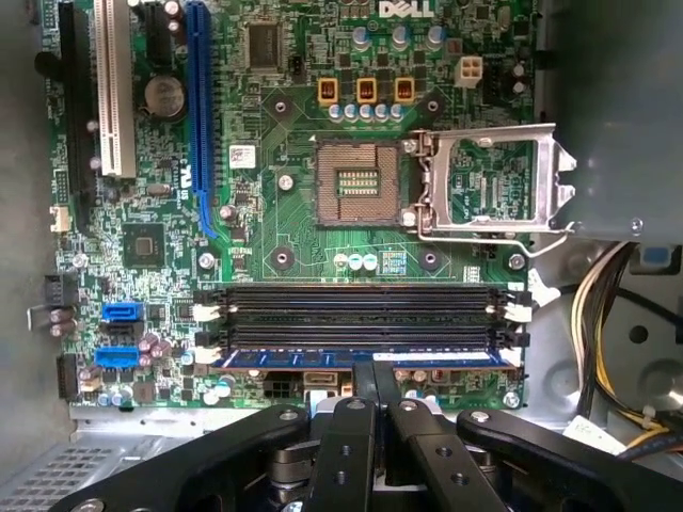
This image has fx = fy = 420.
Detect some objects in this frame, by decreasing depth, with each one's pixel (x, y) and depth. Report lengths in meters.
blue RAM stick: [107, 357]; 0.219 m
blue RAM stick: [124, 312]; 0.212 m
black yellow cable bundle: [593, 299]; 0.210 m
green motherboard: [209, 144]; 0.205 m
metal CPU socket bracket: [432, 149]; 0.203 m
blue RAM stick: [338, 360]; 0.201 m
blue RAM stick: [199, 22]; 0.196 m

